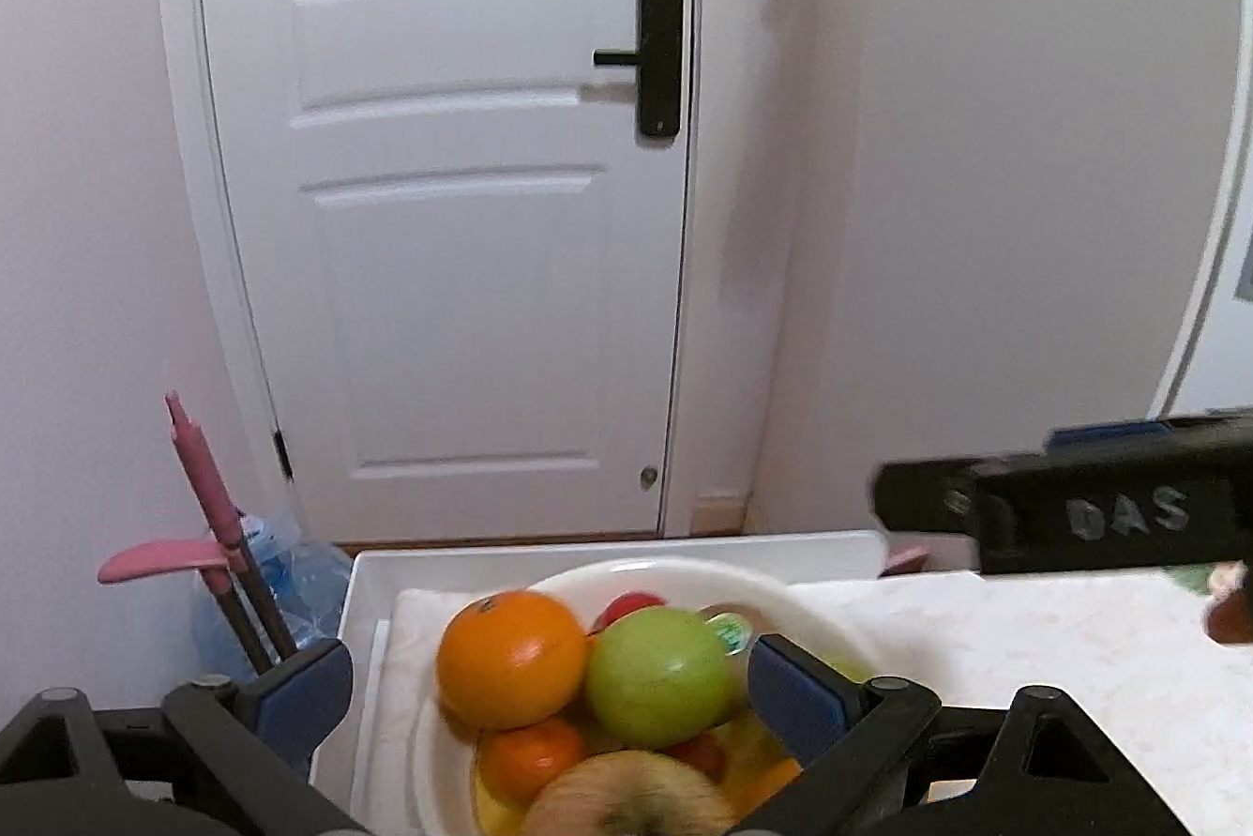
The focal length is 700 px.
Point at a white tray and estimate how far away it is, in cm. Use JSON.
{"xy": [828, 555], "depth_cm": 34.4}
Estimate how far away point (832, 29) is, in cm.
81.7
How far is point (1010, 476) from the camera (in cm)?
11.6
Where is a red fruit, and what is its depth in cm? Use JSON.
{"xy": [702, 746], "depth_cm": 24.4}
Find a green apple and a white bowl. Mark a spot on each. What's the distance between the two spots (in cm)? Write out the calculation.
Green apple: pixel (656, 674), depth ≈ 23.3 cm
White bowl: pixel (443, 758), depth ≈ 25.3 cm
Gap in the image plane ≈ 8.7 cm
Depth gap = 25.3 - 23.3 = 2.0 cm
Total distance = √(gap in the image plane² + depth gap²) = √(8.7² + 2.0²) = 8.9 cm
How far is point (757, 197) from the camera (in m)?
1.067
